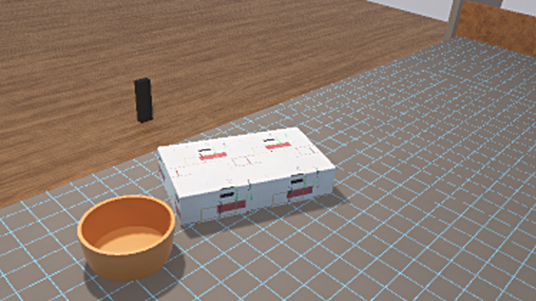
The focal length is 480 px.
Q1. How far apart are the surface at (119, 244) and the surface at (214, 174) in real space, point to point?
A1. roughly 14.9 cm

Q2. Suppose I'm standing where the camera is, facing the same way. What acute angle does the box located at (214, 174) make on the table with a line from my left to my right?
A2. roughly 23°

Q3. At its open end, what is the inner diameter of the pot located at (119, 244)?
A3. roughly 9.9 cm

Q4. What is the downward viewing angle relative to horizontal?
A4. roughly 31°

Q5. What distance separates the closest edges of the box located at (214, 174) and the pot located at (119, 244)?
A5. roughly 1.9 cm

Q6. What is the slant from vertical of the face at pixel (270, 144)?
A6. roughly 90°

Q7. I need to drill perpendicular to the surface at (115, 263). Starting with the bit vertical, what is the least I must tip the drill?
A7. roughly 86°

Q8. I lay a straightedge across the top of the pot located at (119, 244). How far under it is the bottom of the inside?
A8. roughly 4.2 cm

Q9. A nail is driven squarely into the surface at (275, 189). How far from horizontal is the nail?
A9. roughly 0°

